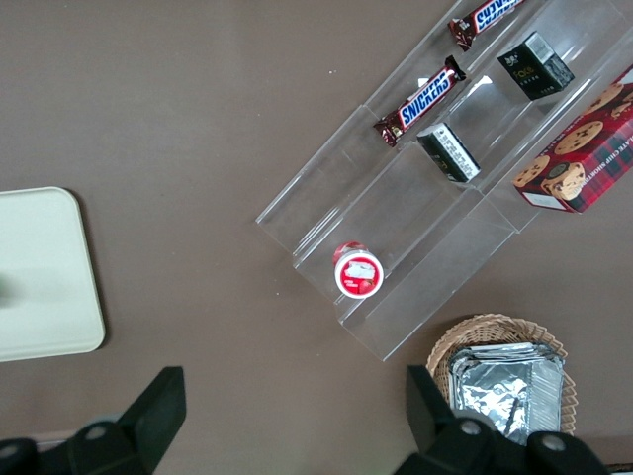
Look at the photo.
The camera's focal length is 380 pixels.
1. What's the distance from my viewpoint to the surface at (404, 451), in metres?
Around 0.667 m.
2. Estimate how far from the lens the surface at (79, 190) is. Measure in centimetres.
Roughly 57.9 cm from the viewpoint.
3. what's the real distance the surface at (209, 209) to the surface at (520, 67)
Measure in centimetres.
About 46.1 cm, straight-line.
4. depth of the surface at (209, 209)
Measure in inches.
Estimated at 23.2 in.
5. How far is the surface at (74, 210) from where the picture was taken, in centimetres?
It's 57.9 cm away.
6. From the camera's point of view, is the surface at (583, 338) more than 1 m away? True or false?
False.
